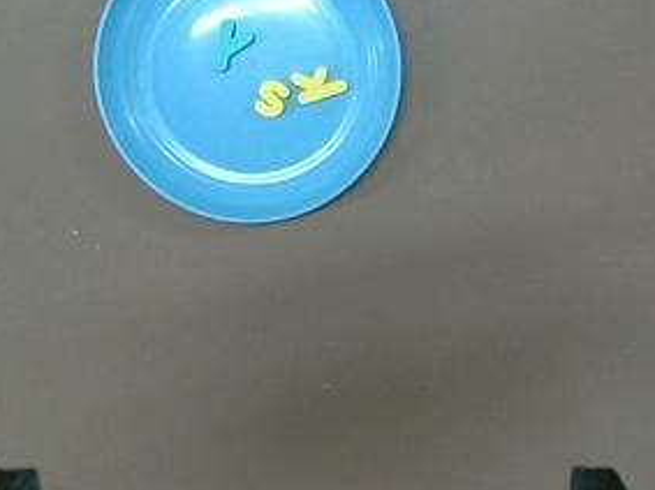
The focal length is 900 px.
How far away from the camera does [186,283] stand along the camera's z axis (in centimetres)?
62.5

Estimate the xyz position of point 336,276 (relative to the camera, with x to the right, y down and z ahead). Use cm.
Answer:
(0.7, 2.0, 62.0)

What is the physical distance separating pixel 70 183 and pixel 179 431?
0.616 feet

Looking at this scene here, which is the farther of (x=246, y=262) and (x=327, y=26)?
(x=246, y=262)

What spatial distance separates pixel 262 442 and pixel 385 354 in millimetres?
107

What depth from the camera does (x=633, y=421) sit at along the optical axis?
2.081ft

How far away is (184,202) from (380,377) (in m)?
0.182

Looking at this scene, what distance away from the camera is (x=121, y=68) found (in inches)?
22.81

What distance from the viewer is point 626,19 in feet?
1.890

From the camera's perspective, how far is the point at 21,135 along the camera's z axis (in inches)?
23.89

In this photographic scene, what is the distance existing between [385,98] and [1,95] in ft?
0.844

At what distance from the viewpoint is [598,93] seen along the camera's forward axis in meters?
0.587

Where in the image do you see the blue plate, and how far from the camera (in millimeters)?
(172,135), 595 millimeters

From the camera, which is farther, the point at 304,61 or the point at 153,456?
the point at 153,456

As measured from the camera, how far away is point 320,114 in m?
0.589

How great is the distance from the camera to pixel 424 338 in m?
0.627

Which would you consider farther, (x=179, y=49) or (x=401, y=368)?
(x=401, y=368)

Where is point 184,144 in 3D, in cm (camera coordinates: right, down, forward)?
(-9.5, -6.8, 59.6)
